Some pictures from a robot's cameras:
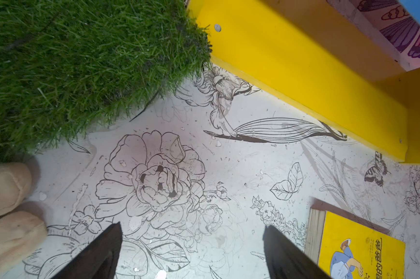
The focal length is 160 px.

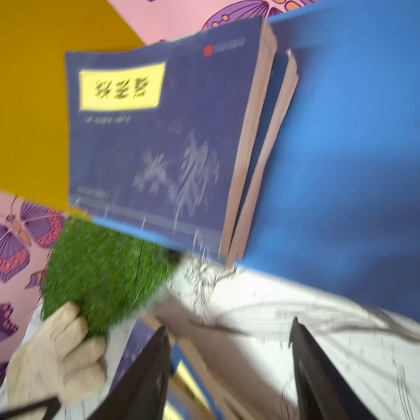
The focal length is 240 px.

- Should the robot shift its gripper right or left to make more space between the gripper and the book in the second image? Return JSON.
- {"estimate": "left"}
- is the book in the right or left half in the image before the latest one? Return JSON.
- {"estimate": "right"}
